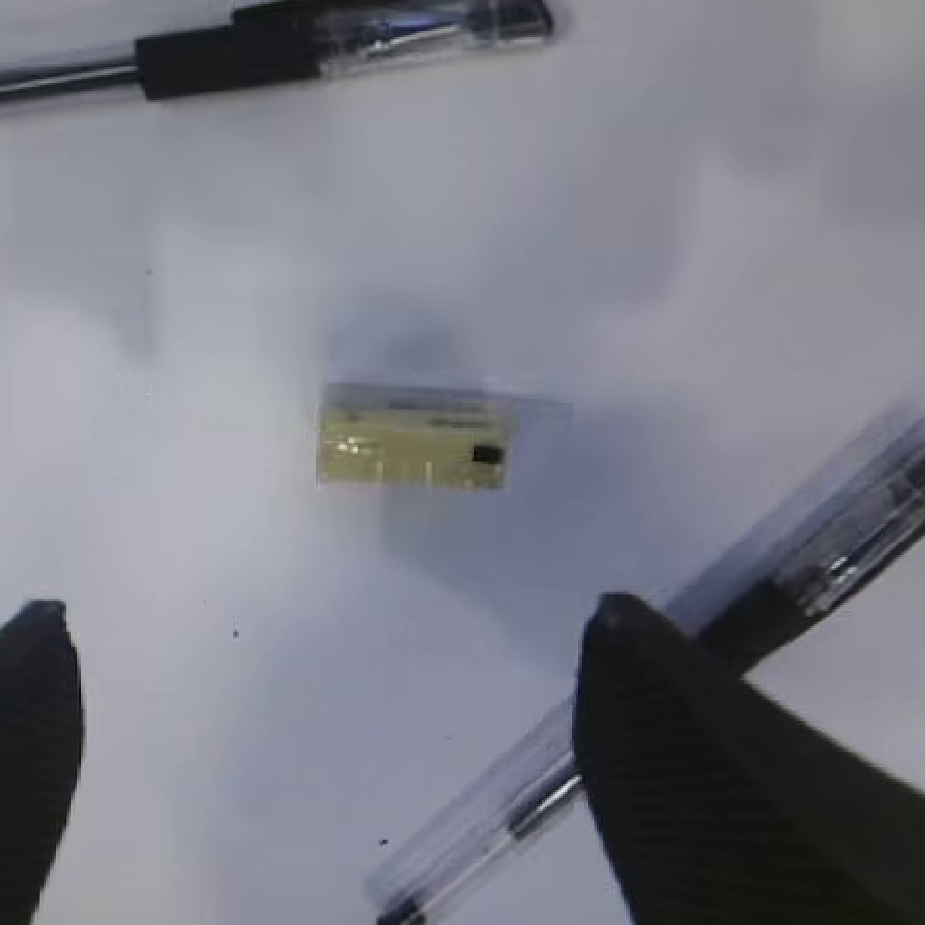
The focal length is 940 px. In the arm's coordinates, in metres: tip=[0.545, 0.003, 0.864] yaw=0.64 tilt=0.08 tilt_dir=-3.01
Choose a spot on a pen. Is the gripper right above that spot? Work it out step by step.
Pen: at (286, 39)
Spot straight below the gripper: (336, 478)
Offset right in the picture ≈ -0.009 m
Offset up in the picture ≈ 0.069 m
Picture right, in the arm's axes = (cos(yaw), sin(yaw)) = (cos(0.64), sin(0.64)) = (0.802, 0.597)
Picture up, in the arm's axes = (-sin(yaw), cos(yaw)) = (-0.597, 0.802)
Move = offset right × picture right + offset up × picture up = -0.009 × (0.802, 0.597) + 0.069 × (-0.597, 0.802) = (-0.048, 0.050) m
Goal = tip + move = (0.545, 0.003) + (-0.048, 0.050) = (0.497, 0.053) m
Length of the move = √((-0.048)² + 0.050²) = 0.069 m
Lined up (within 0.02 m)? 0.069 ≥ 0.02, so no
